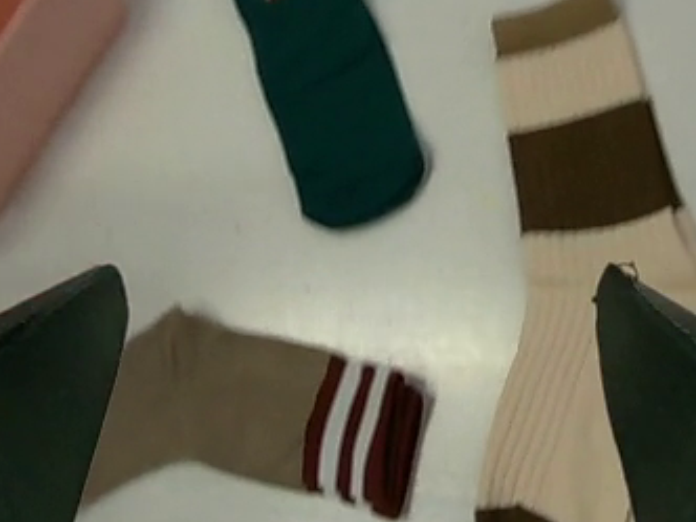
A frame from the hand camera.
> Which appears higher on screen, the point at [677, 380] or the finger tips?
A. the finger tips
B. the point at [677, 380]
A
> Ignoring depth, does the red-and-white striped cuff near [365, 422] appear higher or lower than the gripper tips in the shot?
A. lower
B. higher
A
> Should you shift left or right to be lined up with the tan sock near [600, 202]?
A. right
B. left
A
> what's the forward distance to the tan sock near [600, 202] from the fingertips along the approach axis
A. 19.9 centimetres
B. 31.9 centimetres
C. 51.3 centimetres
A
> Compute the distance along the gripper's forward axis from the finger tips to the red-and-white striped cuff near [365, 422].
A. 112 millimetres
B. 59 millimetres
A
